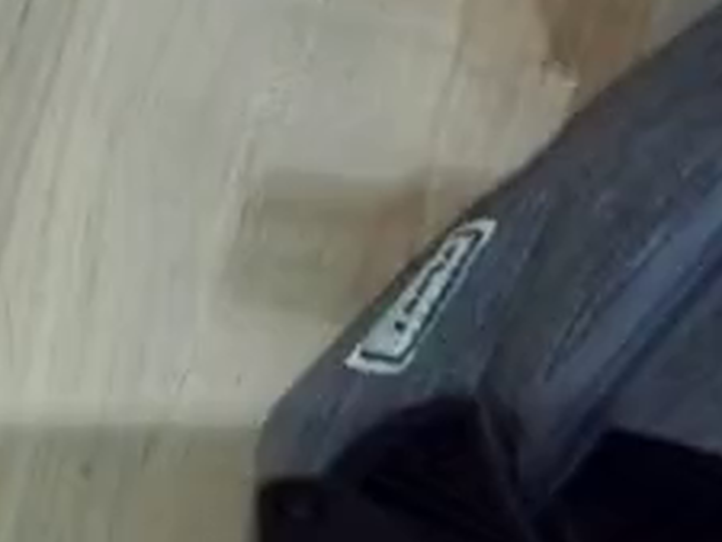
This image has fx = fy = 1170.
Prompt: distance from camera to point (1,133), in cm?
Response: Around 27.0 cm.

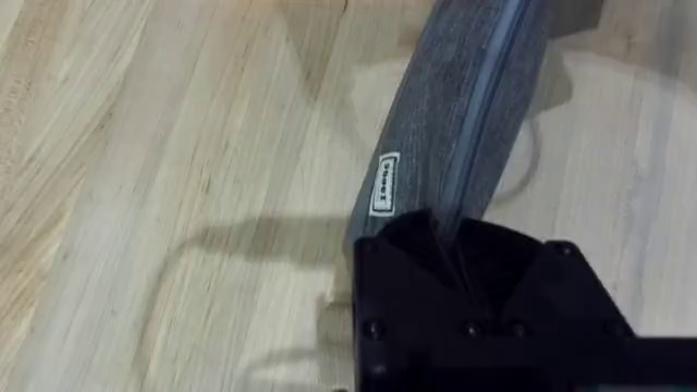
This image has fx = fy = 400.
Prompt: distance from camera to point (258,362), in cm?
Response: Around 25.6 cm.

